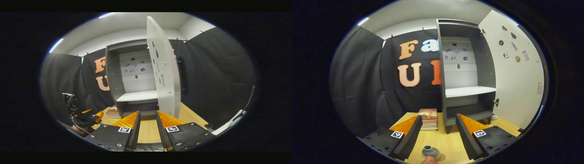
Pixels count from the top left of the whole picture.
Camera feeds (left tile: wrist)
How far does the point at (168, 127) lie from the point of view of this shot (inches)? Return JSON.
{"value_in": 2.8}
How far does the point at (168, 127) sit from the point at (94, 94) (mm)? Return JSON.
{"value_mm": 1409}
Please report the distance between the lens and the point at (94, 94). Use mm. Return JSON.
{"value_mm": 1069}
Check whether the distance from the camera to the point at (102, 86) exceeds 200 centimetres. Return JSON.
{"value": false}
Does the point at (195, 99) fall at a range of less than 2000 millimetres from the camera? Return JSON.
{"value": true}
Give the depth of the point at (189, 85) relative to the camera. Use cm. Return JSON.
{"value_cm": 112.8}
